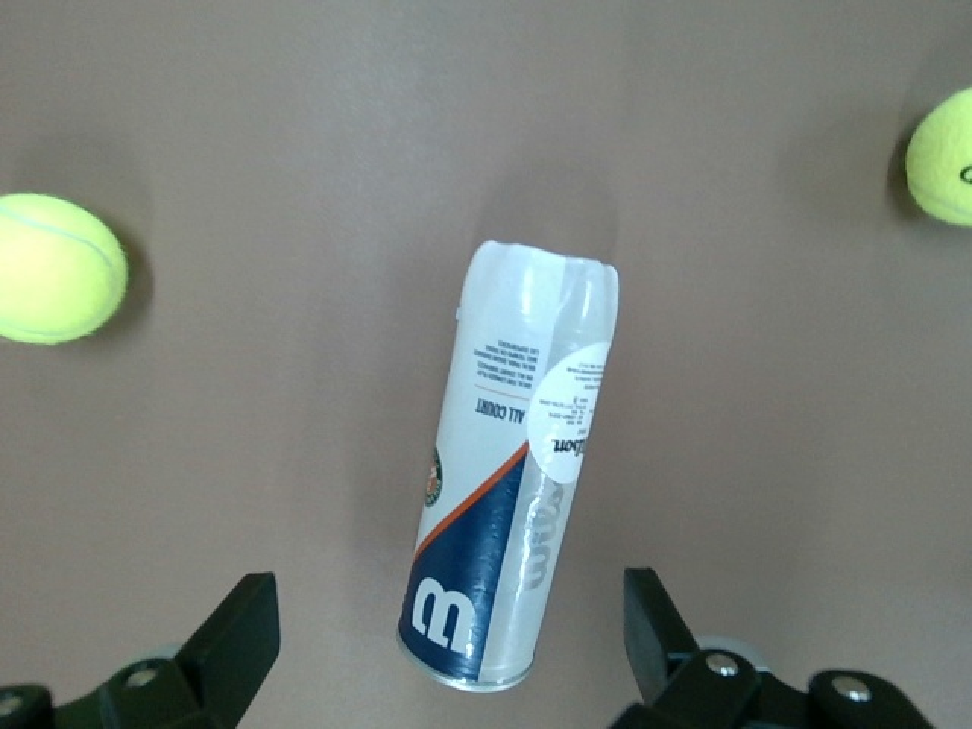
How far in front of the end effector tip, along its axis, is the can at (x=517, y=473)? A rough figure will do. About 10 cm.
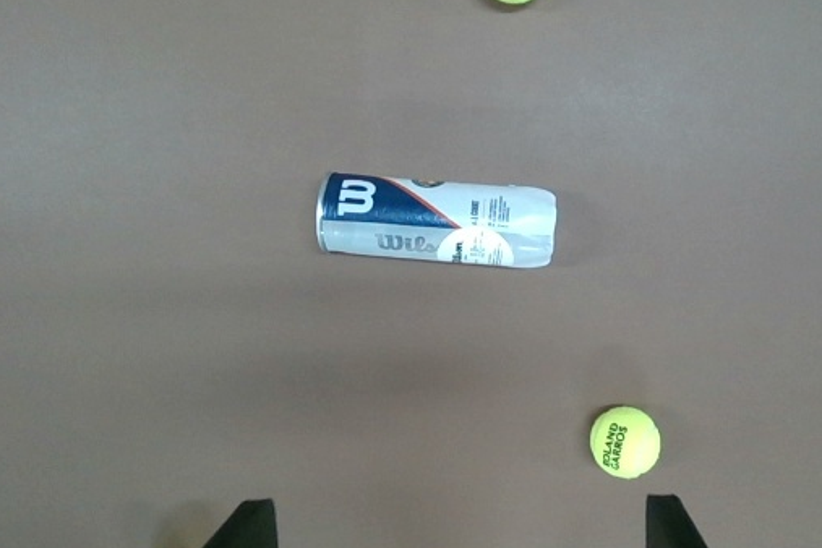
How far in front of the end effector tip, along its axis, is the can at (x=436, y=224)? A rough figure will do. About 40 cm.
